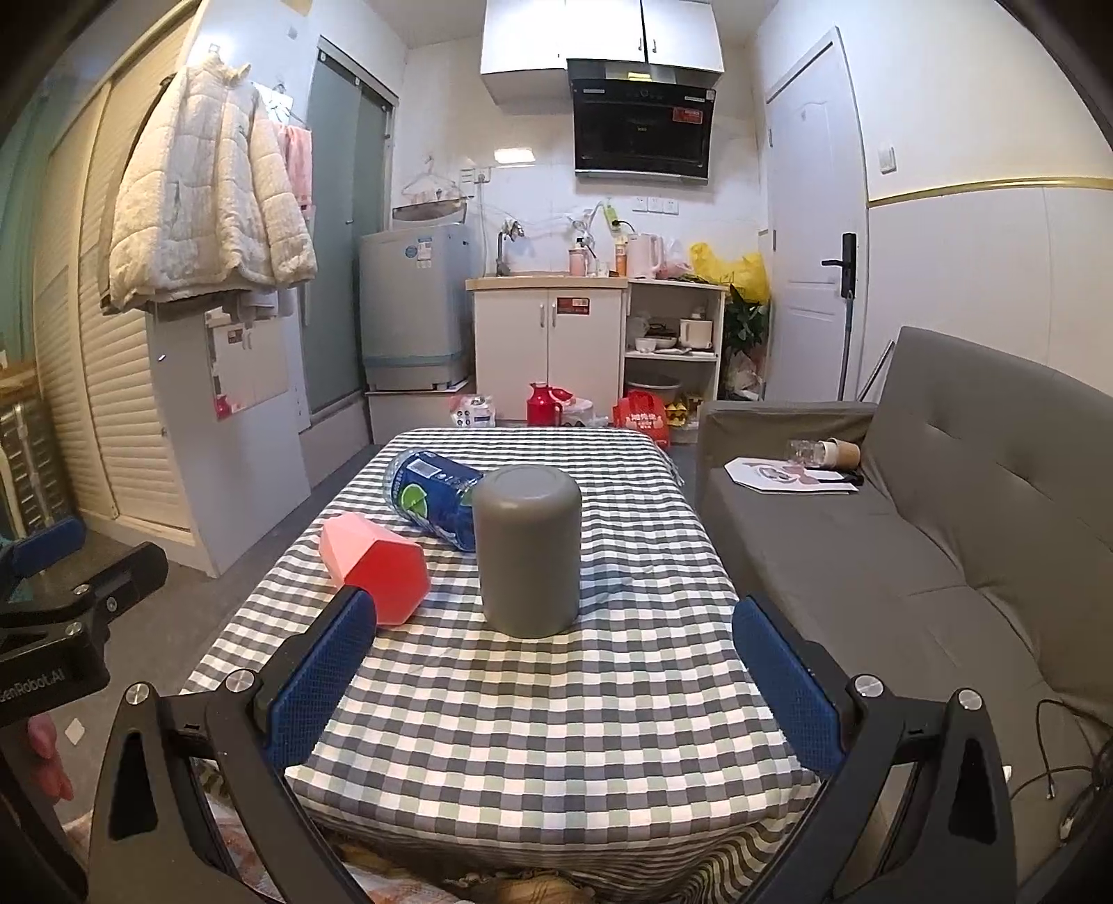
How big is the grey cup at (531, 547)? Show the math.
Real span ≈ 11.7 cm
Edges: (516, 464), (547, 636)
Span in pixels = √((547 - 516)² + (636 - 464)²) = 175 px
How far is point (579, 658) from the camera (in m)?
0.254
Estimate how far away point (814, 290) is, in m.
1.493
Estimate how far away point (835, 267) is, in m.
1.306
